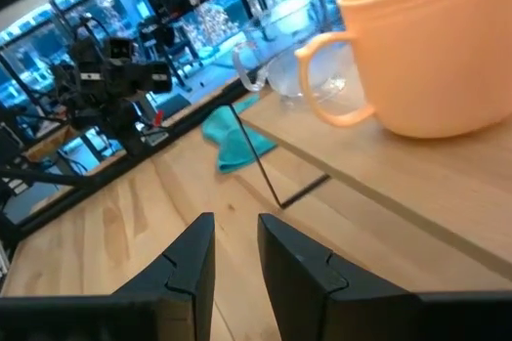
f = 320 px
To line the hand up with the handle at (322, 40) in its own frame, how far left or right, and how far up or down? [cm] The gripper should go 5.0 centimetres right and 6.3 centimetres up.
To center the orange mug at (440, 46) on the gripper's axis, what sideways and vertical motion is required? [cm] You'd move 9.2 centimetres right and 5.9 centimetres up.
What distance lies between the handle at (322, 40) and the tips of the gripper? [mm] I'd put it at 123 millimetres.
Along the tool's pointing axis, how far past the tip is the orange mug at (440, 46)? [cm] The orange mug at (440, 46) is 5.9 centimetres ahead.
